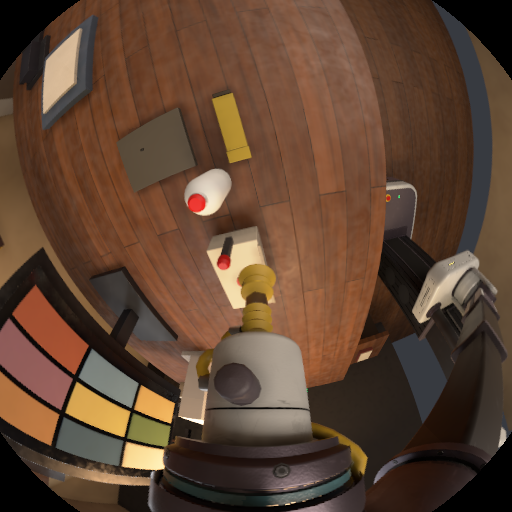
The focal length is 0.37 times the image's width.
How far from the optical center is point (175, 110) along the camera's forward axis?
0.314 metres

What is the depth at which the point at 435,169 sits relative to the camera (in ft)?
3.132

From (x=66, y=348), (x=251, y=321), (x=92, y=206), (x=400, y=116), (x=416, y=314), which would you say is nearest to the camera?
(x=251, y=321)

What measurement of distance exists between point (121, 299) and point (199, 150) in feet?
2.195

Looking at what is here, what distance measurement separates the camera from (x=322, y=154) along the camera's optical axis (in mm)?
394

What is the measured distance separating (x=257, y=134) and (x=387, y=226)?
107.8cm

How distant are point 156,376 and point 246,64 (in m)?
1.147

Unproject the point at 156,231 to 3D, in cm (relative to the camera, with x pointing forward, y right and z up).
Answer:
(50.8, -30.1, 7.4)

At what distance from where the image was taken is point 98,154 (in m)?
0.360

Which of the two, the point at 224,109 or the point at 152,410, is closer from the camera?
the point at 224,109

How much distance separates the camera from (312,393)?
61.58 inches

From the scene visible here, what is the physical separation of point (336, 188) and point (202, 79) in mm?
440

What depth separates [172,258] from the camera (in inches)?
22.10

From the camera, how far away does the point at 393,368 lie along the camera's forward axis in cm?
144.0

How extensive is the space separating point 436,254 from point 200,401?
252.4cm

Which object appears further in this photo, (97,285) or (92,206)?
(97,285)

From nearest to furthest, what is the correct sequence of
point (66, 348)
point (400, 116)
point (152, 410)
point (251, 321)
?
point (251, 321) → point (66, 348) → point (152, 410) → point (400, 116)

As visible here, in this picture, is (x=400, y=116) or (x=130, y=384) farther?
(x=400, y=116)

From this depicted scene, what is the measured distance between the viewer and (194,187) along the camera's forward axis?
0.975ft

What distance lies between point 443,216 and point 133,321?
101.20 inches

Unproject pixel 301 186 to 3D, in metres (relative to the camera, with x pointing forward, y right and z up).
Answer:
(0.442, 0.115, 0.176)

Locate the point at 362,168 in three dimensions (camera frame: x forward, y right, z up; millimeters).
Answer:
(405, 284, 233)

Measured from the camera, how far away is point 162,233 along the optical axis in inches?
20.18
